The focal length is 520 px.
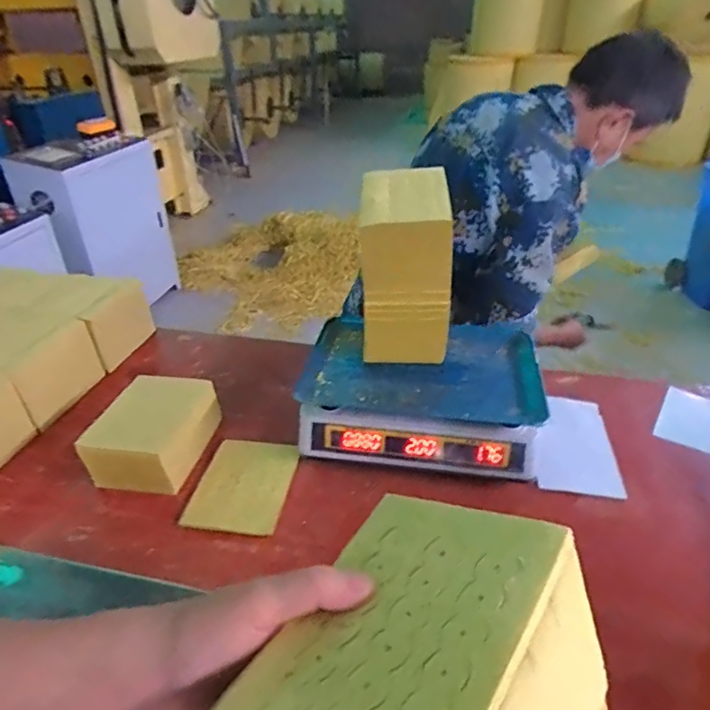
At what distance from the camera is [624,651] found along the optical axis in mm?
496

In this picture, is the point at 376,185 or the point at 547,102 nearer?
the point at 376,185

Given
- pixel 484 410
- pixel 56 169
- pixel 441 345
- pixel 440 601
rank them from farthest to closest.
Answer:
1. pixel 56 169
2. pixel 441 345
3. pixel 484 410
4. pixel 440 601

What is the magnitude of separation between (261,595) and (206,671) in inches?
1.76

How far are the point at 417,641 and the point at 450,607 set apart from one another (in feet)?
0.069

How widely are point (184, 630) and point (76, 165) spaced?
2156 millimetres

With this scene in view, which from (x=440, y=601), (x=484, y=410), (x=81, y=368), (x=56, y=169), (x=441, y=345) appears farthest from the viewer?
(x=56, y=169)

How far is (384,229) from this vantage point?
0.620m

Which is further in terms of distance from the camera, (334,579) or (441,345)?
(441,345)

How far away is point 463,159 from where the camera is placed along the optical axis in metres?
0.985

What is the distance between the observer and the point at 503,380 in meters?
0.723

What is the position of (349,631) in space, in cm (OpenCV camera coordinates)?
(-0.3, 13.5, 25.4)

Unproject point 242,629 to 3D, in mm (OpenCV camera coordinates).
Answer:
(-57, 139, 264)

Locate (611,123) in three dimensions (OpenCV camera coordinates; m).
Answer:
(0.481, -0.433, 0.975)

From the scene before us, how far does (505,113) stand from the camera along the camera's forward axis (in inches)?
38.36

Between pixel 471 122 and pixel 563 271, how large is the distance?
0.487 meters

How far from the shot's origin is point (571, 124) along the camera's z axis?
38.12 inches

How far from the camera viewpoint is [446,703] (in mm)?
204

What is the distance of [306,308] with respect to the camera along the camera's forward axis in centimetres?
284.3

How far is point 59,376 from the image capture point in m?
0.815

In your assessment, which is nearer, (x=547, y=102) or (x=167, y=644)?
(x=167, y=644)

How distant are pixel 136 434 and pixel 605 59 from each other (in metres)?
1.016
